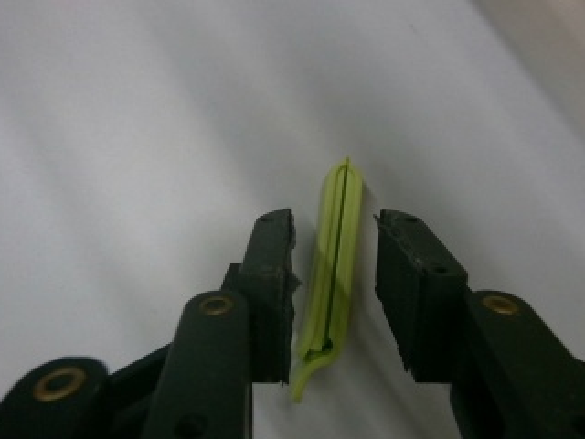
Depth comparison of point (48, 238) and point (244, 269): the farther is point (48, 238).
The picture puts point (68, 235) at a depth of 4.6 inches.
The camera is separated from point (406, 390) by 4.5 inches.
